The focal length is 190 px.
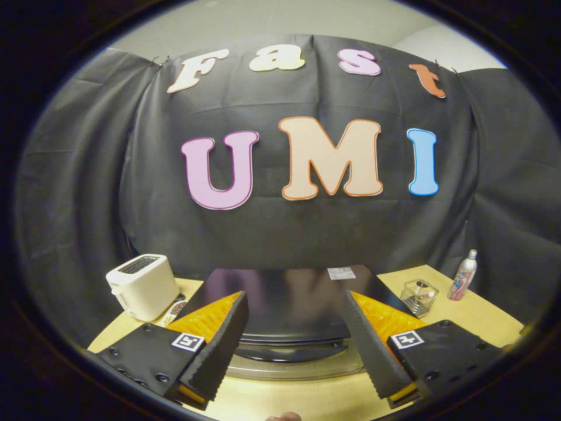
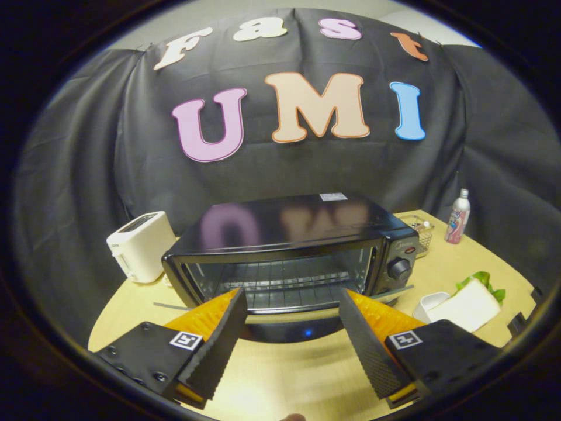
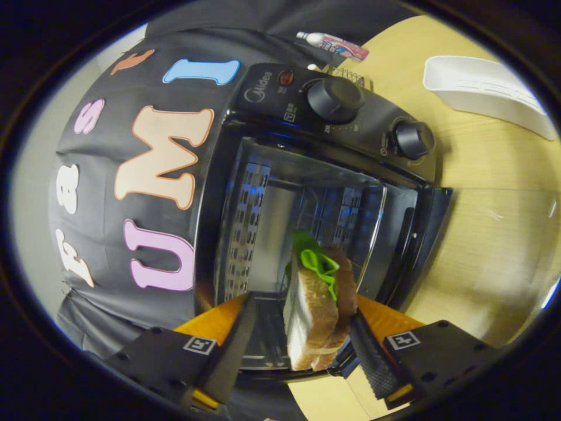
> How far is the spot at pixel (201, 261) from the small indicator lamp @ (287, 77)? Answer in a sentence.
The segment joining the spot at pixel (201, 261) and the small indicator lamp @ (287, 77) has a length of 13.4 centimeters.
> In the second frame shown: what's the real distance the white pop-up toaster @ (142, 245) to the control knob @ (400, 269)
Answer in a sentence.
The actual distance between the white pop-up toaster @ (142, 245) and the control knob @ (400, 269) is close to 54.0 centimeters.
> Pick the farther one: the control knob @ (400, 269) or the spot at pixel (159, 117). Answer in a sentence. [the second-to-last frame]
Of the control knob @ (400, 269) and the spot at pixel (159, 117), the one sitting further away is the spot at pixel (159, 117).
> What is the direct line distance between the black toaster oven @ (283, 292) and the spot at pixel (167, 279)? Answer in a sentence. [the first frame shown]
In the real scene, the black toaster oven @ (283, 292) and the spot at pixel (167, 279) are separated by 40.2 centimeters, point to point.
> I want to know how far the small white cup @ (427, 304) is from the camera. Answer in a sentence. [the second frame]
The estimated depth of the small white cup @ (427, 304) from the camera is 22.7 centimeters.
